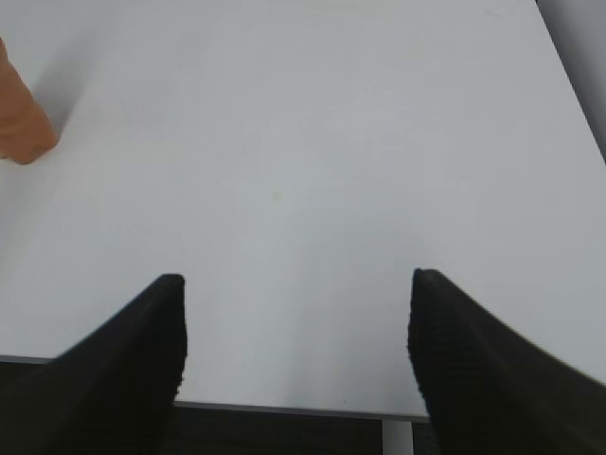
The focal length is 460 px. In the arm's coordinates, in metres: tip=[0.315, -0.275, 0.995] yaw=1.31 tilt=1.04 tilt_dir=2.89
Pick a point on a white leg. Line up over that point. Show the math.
White leg: at (396, 431)
Where the gripper would land: (301, 449)
Gap right in the picture ≈ 0.070 m
Gap up in the picture ≈ 0.013 m
Picture right, in the arm's axes = (cos(yaw), sin(yaw)) = (cos(1.31), sin(1.31)) = (0.258, 0.966)
Picture up, in the arm's axes = (-sin(yaw), cos(yaw)) = (-0.966, 0.258)
Move = gap right × picture right + gap up × picture up = 0.070 × (0.258, 0.966) + 0.013 × (-0.966, 0.258) = (0.006, 0.071) m
New position = tip + move = (0.315, -0.275) + (0.006, 0.071) = (0.321, -0.204) m
Distance to move = √(0.006² + 0.071²) = 0.071 m
Lined up to begin with (within 0.02 m)? 0.071 ≥ 0.02, so no
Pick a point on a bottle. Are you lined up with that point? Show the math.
Bottle: at (28, 136)
Where the gripper would land: (301, 449)
Gap right in the picture ≈ -0.231 m
Gap up in the picture ≈ 0.242 m
Picture right, in the arm's axes = (cos(yaw), sin(yaw)) = (cos(1.31), sin(1.31)) = (0.258, 0.966)
Picture up, in the arm's axes = (-sin(yaw), cos(yaw)) = (-0.966, 0.258)
Move = gap right × picture right + gap up × picture up = -0.231 × (0.258, 0.966) + 0.242 × (-0.966, 0.258) = (-0.293, -0.161) m
New position = tip + move = (0.315, -0.275) + (-0.293, -0.161) = (0.022, -0.436) m
Distance to move = √((-0.293)² + (-0.161)²) = 0.334 m
Lined up (within 0.02 m)? 0.334 ≥ 0.02, so no
